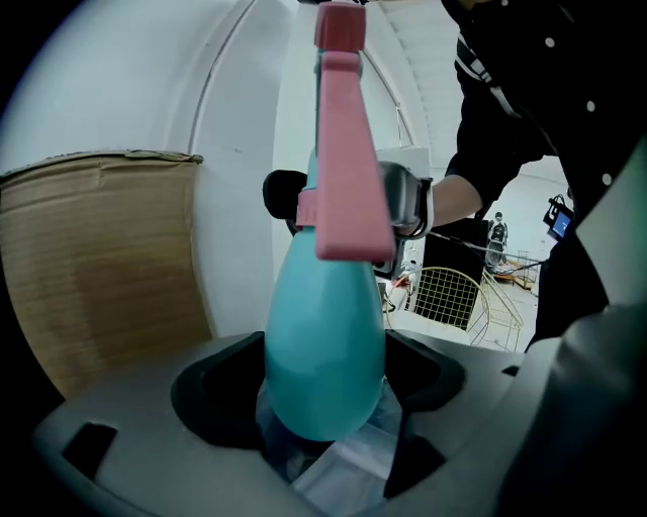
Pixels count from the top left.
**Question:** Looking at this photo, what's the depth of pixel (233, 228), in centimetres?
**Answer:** 15.3 centimetres.

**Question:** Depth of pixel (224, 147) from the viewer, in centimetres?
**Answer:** 12.6 centimetres.

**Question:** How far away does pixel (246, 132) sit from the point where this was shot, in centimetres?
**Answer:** 13.8 centimetres.

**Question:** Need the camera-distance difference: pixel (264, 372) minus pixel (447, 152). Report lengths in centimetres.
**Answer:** -178.4 centimetres.

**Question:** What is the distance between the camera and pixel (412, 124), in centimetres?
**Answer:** 183.5 centimetres.

